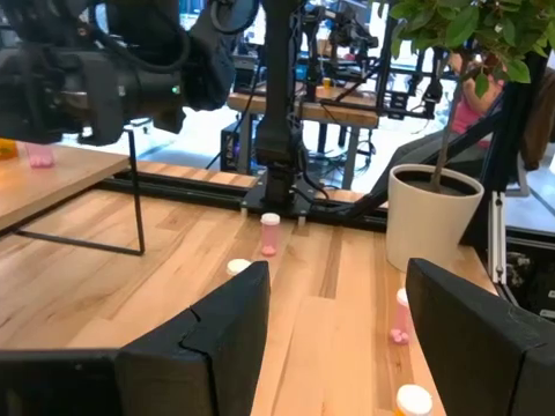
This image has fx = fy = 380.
Input: Say how far point (391, 332) is from the plant pot seen at (436, 216).
Output: Straight line: 7 in.
Input: How far away does the plant pot seen at (436, 216) sit from the point where this was shot?
Output: 19 in or so.
Input: What's the depth of point (391, 332) in this frame?
Output: Around 17 in.
Input: Between point (508, 59) and point (554, 217), which is at greater depth?
Output: Point (554, 217).
Input: Please estimate how far point (94, 134) lies from point (430, 384).
Output: 15 in
Input: closer one? point (401, 344) / point (94, 134)
Output: Point (94, 134), by the look of it.
